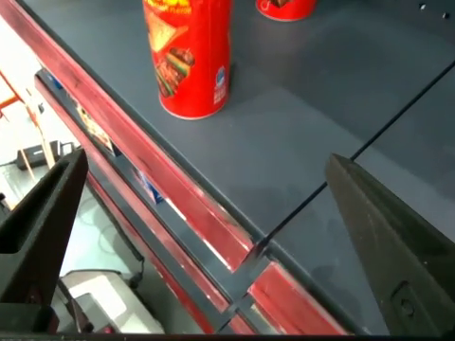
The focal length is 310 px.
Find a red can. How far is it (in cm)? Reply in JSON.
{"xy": [189, 23], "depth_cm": 20.3}
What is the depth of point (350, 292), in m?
0.21
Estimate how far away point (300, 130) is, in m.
0.28
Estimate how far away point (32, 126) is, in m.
1.41
